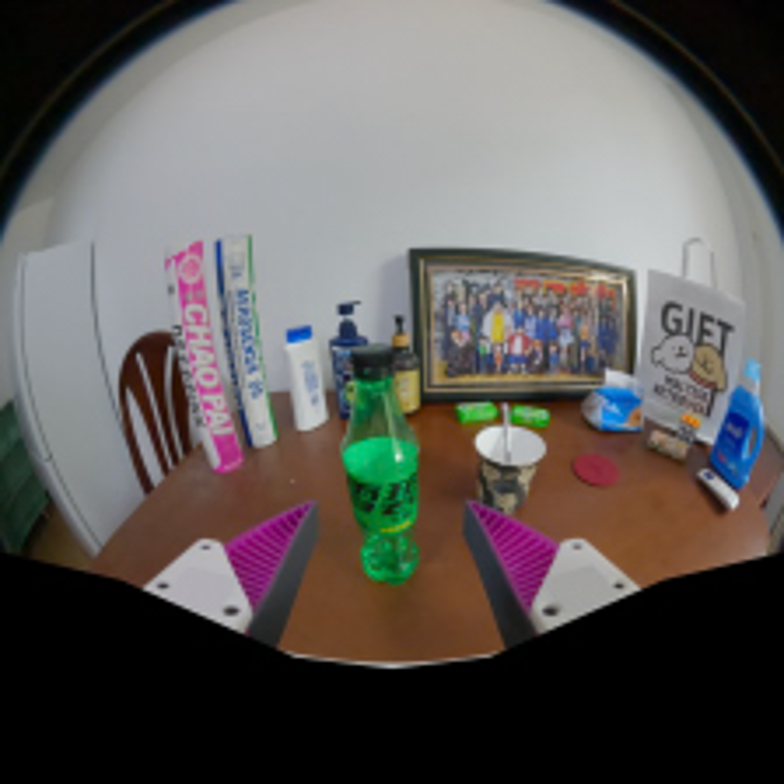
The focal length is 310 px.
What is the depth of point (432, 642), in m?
0.210
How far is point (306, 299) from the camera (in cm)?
73.1
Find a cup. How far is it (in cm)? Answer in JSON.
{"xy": [502, 484], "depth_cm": 35.0}
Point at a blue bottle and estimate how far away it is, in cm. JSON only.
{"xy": [348, 337], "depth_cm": 59.2}
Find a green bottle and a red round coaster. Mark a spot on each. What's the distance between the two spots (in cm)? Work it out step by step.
Green bottle: at (379, 449), depth ~ 22.1 cm
Red round coaster: at (593, 470), depth ~ 42.2 cm
Difference in the image plane ~ 35.9 cm
Depth difference = 42.2 - 22.1 = 20.1 cm
Straight-line distance = sqrt(difference in the image plane**2 + depth difference**2) = sqrt(35.9**2 + 20.1**2) = 41.1 cm
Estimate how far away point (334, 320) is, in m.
0.749
